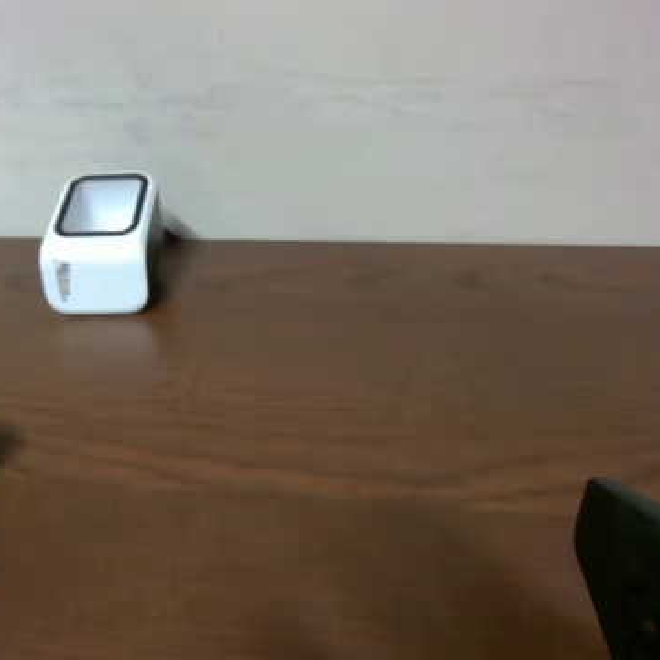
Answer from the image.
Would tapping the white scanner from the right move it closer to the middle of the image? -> No
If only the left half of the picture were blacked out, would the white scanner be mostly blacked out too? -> Yes
